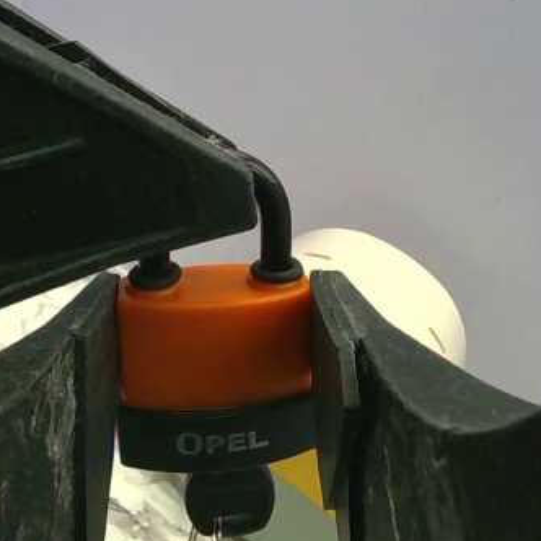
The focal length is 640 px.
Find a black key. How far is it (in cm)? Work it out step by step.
Location: (238, 497)
Edge pixels: (186, 509), (274, 497)
Apparent size = sqrt((274 - 186)^2 + (509 - 497)^2) = 89 px
Actual size: about 2.1 cm
Depth = focal length * actual size / apparent size = 640 * 2.1 / 89 = 15.1 cm
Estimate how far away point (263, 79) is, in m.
0.69
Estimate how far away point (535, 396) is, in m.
0.65
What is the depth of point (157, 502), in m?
0.55
